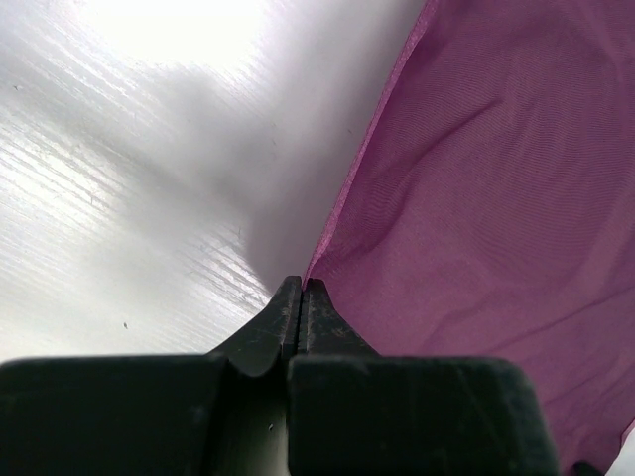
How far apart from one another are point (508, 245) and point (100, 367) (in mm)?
231

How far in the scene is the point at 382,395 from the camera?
0.031 metres

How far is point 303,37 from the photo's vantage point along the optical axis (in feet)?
0.553

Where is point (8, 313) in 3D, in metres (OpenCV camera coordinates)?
(-0.139, 0.031, 0.171)

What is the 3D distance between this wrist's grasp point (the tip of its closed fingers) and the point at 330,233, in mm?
36

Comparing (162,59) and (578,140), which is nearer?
(162,59)

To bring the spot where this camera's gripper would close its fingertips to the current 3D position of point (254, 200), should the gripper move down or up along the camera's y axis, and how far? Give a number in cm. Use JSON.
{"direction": "up", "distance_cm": 3.7}

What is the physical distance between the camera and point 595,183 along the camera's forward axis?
0.229 metres

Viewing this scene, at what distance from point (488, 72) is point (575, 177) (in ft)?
0.293

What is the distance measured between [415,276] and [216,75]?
14.1 cm

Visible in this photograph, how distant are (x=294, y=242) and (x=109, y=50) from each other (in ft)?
0.375

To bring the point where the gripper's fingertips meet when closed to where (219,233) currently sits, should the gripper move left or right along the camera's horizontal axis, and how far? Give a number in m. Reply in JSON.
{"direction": "left", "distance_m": 0.043}

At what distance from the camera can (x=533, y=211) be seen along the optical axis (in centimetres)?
22.3

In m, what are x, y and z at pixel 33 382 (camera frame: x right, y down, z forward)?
(-0.024, 0.012, 0.032)

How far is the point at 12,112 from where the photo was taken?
14.6 centimetres

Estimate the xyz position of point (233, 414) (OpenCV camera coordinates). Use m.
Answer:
(-0.010, 0.020, 0.046)

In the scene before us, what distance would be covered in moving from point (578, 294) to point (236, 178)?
0.235 metres

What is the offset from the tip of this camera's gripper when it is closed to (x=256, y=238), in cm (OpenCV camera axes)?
(-2.6, -1.9, 4.5)

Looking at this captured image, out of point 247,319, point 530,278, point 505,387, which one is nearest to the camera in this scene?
point 505,387

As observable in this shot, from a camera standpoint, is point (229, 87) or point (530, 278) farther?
point (530, 278)

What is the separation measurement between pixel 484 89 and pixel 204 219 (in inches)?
5.81

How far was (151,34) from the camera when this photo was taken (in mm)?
151

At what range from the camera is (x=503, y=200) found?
214 mm

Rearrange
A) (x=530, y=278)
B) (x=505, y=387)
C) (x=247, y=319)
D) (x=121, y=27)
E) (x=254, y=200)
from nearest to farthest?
(x=505, y=387) < (x=121, y=27) < (x=254, y=200) < (x=247, y=319) < (x=530, y=278)

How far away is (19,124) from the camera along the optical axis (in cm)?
14.8

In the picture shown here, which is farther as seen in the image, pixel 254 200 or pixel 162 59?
pixel 254 200

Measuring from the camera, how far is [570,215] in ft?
0.760
